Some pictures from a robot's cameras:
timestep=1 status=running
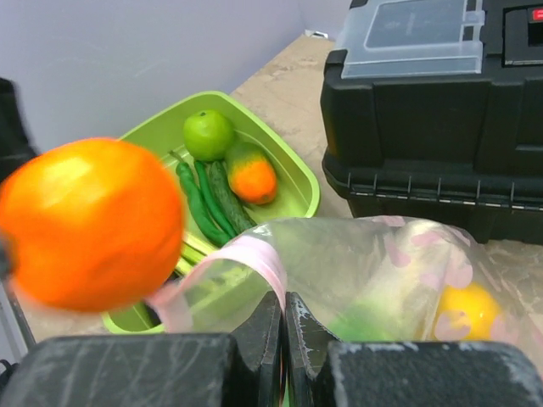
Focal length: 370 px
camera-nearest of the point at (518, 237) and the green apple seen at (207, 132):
point at (518, 237)
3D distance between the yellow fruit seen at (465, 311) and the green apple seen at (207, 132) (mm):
421
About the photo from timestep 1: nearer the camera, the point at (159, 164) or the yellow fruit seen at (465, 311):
point at (159, 164)
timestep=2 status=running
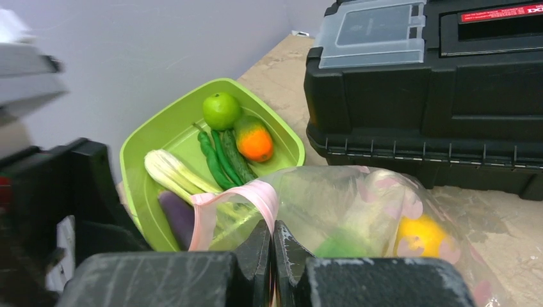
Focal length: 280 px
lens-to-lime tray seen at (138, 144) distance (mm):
579
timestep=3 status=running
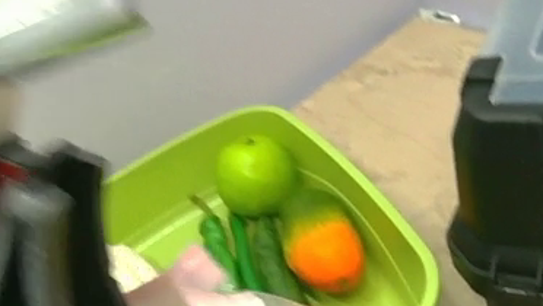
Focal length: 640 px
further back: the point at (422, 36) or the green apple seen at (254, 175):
point at (422, 36)
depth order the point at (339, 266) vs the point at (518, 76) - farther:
point at (339, 266)
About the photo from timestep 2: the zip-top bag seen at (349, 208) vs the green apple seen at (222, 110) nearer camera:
zip-top bag
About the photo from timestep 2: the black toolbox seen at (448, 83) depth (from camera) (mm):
252
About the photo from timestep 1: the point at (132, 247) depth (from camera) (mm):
150
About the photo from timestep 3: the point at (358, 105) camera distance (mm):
742
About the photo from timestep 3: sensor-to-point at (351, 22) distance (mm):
821
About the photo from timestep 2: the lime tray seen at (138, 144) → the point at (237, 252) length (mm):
564
